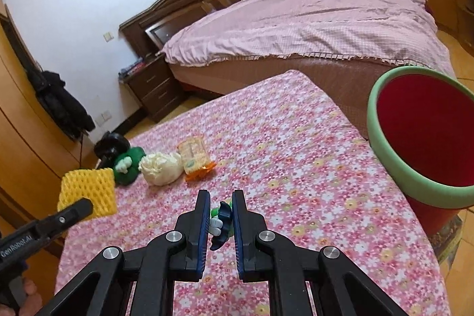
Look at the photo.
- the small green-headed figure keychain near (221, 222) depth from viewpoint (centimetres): 10.8
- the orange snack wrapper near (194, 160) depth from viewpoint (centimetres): 30.5
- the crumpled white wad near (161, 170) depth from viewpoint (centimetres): 30.1
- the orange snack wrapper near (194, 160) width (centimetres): 4.2
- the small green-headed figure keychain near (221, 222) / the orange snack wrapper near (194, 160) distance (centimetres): 20.2
